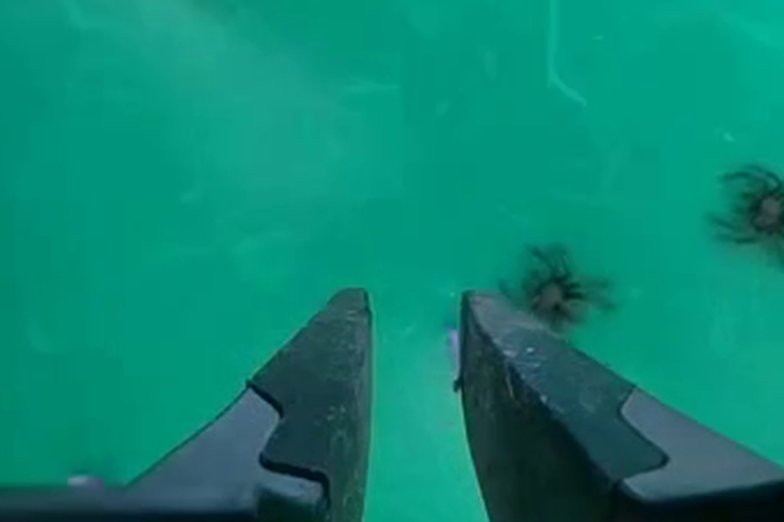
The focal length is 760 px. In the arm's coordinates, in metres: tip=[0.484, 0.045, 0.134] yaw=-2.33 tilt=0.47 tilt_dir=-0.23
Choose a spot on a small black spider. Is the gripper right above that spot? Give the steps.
Small black spider: pixel (764, 221)
Going straight down, the gripper lands at: (498, 285)
Offset right in the image ≈ 0.078 m
Offset up in the image ≈ 0.020 m
Image right, in the arm's axes = (cos(yaw), sin(yaw)) = (cos(-2.33), sin(-2.33)) = (-0.688, -0.725)
Image up, in the arm's axes = (-sin(yaw), cos(yaw)) = (0.725, -0.688)
Move = offset right · image right + offset up · image up = 0.078 · (-0.688, -0.725) + 0.020 · (0.725, -0.688) = (-0.039, -0.070) m
Goal = tip + move = (0.484, 0.045) + (-0.039, -0.070) = (0.445, -0.025) m
Distance to move = √((-0.039)² + (-0.070)²) = 0.080 m
Lined up (within 0.02 m)? 0.080 ≥ 0.02, so no
